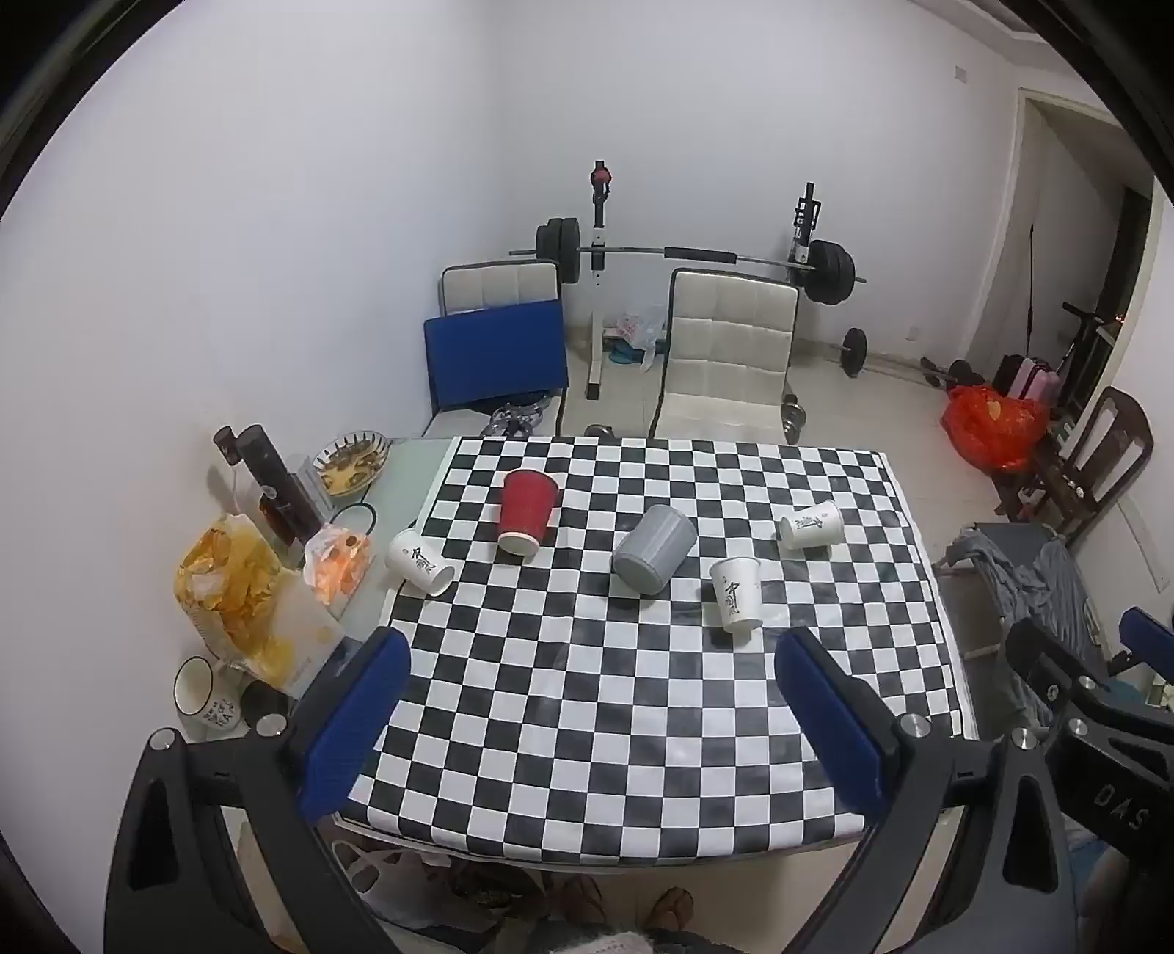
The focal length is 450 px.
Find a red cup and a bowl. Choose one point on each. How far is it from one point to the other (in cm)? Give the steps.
Red cup: at (524, 514), depth ≈ 64.8 cm
Bowl: at (351, 459), depth ≈ 81.5 cm
Gap in the image plane ≈ 39.4 cm
Depth gap = 81.5 - 64.8 = 16.7 cm
Distance = √(gap in the image plane² + depth gap²) = √(39.4² + 16.7²) = 42.8 cm
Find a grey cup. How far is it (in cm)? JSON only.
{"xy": [654, 552], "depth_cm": 58.4}
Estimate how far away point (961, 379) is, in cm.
206.3
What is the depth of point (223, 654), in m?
0.405
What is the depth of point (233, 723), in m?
0.450
